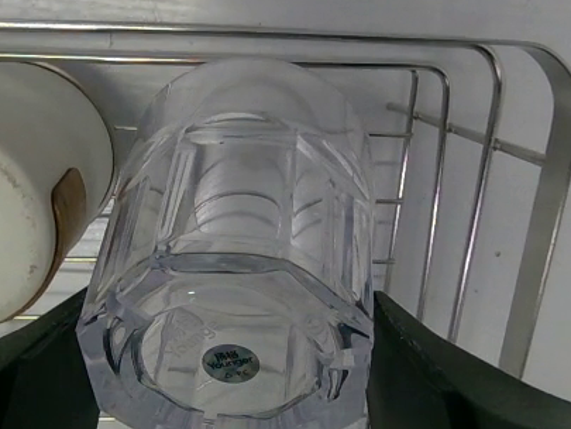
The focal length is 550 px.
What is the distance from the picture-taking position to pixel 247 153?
12.7 centimetres

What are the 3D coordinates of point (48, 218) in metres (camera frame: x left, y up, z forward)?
(0.064, -0.001, 0.147)

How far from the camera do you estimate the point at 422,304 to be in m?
0.294

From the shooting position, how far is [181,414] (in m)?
0.120

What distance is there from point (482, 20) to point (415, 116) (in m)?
0.049

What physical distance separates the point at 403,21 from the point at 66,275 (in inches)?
7.85

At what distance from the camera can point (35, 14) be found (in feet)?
0.751

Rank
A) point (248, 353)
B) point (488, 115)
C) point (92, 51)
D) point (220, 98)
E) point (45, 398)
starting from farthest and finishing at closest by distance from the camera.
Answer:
point (488, 115)
point (92, 51)
point (220, 98)
point (248, 353)
point (45, 398)

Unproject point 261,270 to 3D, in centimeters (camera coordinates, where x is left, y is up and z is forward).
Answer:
(0.5, -1.1, 10.5)

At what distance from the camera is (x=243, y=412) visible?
122 mm

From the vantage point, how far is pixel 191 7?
23.3cm

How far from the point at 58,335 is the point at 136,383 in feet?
0.073

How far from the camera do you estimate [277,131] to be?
5.26 inches

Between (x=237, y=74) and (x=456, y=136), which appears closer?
(x=237, y=74)

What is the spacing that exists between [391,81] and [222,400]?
0.580ft

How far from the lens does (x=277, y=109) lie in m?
0.140

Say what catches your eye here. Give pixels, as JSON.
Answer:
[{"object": "clear glass tumbler", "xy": [227, 258]}, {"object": "silver wire dish rack", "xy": [544, 174]}]

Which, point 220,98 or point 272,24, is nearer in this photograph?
point 220,98
